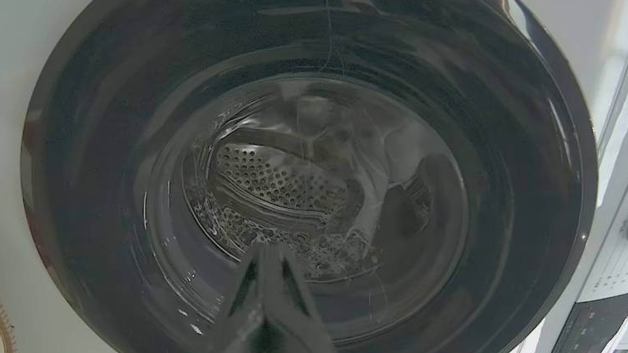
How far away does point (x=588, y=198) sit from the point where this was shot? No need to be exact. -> Close to 13 inches.
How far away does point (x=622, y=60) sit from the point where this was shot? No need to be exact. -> Close to 14 inches.
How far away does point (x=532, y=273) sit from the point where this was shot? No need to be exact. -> Close to 14 inches.
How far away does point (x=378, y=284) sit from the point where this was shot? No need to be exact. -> Close to 17 inches.
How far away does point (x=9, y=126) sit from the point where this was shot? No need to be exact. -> Close to 14 inches.
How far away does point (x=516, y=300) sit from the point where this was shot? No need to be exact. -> Close to 15 inches.
